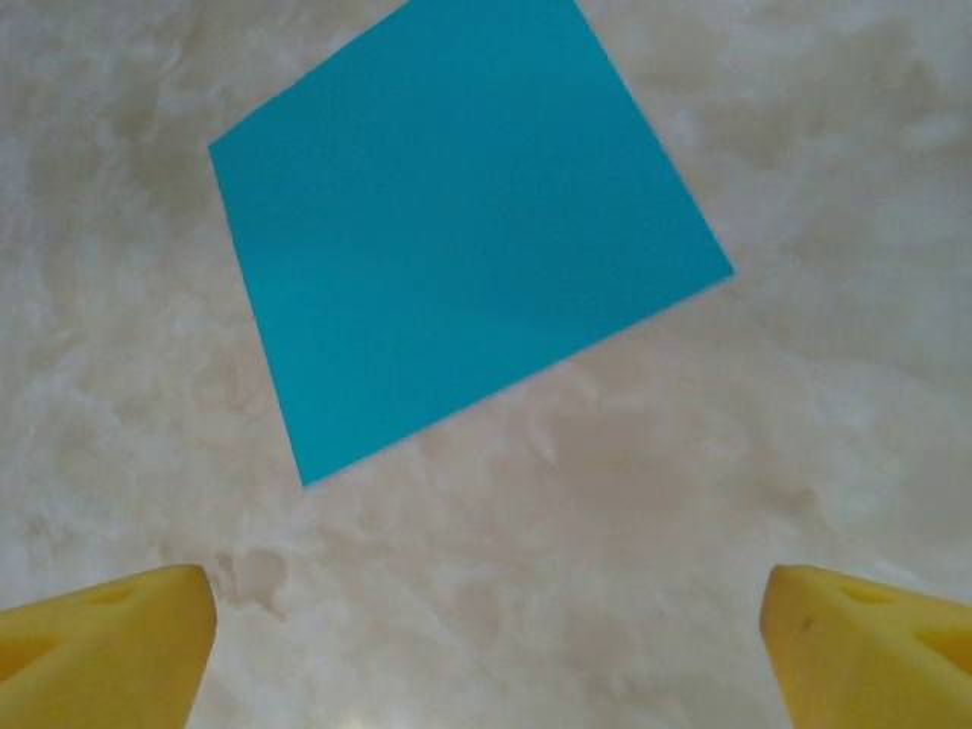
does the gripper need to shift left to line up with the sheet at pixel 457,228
Yes
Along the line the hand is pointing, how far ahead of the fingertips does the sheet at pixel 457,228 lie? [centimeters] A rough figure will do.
19
